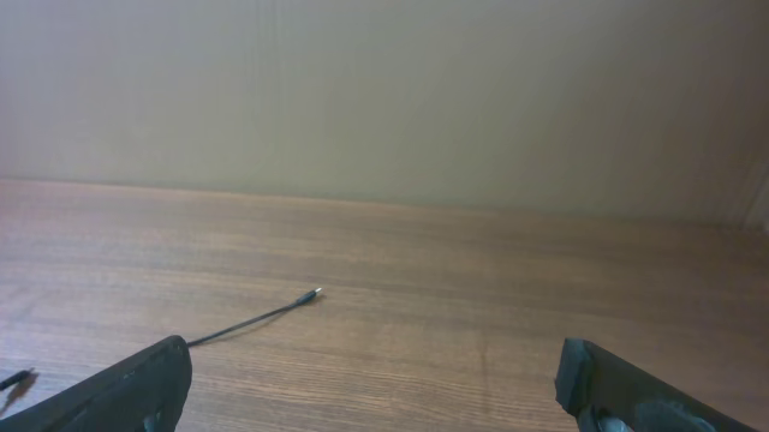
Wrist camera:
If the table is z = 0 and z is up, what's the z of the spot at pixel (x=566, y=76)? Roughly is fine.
202 mm.
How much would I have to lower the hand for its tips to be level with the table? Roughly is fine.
186 mm.
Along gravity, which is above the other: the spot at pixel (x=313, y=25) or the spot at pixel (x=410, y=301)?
The spot at pixel (x=313, y=25).
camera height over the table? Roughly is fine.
259 mm.
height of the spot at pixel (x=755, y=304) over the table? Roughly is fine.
0 mm.
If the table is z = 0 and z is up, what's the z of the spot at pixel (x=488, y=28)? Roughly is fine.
258 mm.
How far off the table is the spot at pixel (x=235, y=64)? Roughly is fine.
200 mm.
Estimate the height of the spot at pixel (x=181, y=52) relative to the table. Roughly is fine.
214 mm.
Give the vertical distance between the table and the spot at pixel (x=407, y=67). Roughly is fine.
204 mm.
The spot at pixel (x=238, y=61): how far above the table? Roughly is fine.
204 mm.
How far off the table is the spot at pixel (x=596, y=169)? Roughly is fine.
71 mm.
